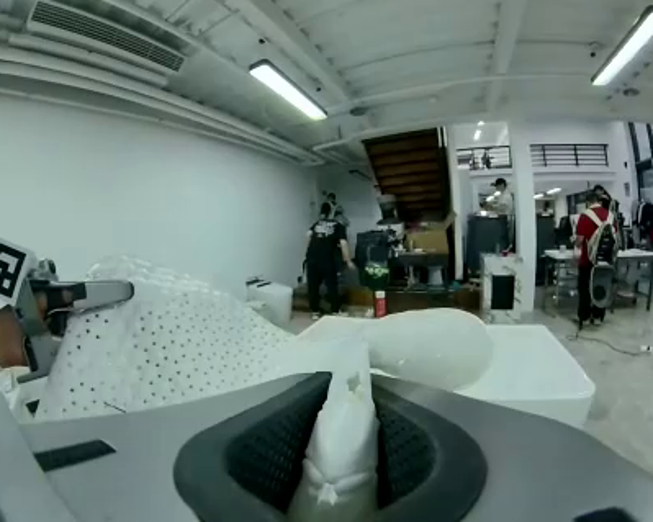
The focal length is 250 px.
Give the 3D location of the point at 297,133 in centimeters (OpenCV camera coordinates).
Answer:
(-49.5, -204.8, 371.2)

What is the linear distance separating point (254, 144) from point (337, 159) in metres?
1.750

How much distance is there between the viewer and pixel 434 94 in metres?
2.591

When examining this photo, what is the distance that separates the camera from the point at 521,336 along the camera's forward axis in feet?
3.751

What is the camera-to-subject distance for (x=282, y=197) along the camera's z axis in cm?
408.6

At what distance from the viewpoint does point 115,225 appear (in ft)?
6.366

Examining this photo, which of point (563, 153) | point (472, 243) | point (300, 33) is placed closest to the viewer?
point (300, 33)

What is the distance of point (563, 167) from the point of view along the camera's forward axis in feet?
13.242

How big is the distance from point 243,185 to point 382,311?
272.6cm

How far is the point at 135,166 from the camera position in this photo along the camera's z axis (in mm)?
2056

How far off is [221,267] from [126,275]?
295.8 centimetres

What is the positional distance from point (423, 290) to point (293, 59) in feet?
10.190

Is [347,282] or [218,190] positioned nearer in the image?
[218,190]

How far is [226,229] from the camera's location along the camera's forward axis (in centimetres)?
311.7

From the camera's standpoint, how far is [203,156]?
276.0 centimetres

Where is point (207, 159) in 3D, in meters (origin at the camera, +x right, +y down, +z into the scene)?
(-1.492, -1.239, 2.800)

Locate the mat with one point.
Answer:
[179,336]

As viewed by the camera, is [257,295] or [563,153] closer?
[257,295]
